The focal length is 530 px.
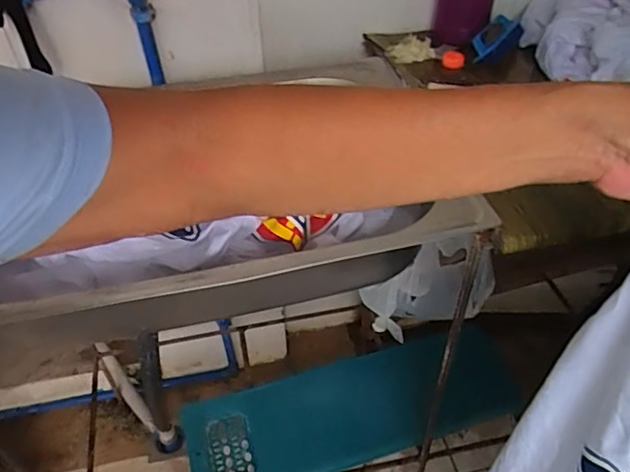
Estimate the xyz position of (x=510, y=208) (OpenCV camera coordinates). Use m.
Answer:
(0.219, -0.031, 0.594)

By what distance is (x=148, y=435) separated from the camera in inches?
49.88

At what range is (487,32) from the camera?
85.0 cm

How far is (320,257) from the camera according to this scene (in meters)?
0.53

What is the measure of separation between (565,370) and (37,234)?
38.4 cm

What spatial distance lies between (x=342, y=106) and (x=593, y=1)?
0.71m

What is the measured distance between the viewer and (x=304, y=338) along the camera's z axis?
1.46m

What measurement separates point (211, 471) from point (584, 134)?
878 millimetres

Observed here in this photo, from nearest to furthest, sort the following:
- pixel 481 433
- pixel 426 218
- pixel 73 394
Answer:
pixel 426 218 < pixel 481 433 < pixel 73 394

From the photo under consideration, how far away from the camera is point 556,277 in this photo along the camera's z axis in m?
1.33

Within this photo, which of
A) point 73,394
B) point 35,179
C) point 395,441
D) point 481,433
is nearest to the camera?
point 35,179

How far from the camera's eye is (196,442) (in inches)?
38.25

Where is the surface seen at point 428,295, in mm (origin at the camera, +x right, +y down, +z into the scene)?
(192, 101, 899)

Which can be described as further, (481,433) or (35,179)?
(481,433)

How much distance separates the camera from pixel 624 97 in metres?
0.26

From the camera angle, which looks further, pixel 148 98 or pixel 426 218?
pixel 426 218

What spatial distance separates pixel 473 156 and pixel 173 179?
163mm

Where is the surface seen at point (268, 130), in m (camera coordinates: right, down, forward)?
(-0.026, -0.058, 0.292)

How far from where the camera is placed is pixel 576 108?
0.875 ft

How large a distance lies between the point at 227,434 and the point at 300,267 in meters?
0.59

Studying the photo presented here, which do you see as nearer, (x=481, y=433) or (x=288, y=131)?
(x=288, y=131)

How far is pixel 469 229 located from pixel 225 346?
82.9cm

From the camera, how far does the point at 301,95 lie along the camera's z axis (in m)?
0.30
